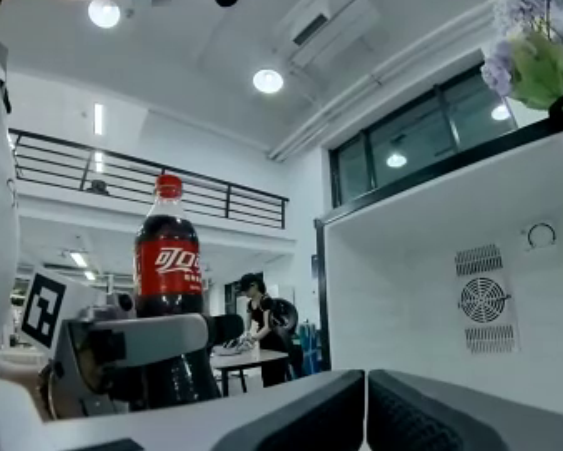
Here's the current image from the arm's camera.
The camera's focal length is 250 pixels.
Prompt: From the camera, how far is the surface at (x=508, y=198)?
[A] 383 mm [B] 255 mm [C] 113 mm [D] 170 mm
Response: B

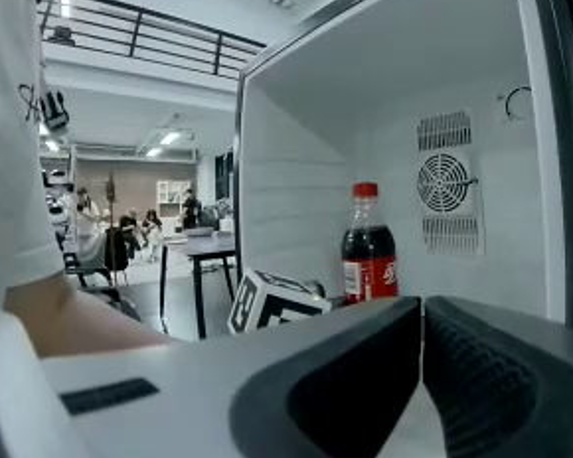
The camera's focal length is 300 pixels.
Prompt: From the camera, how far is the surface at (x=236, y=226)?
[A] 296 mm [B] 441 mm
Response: B

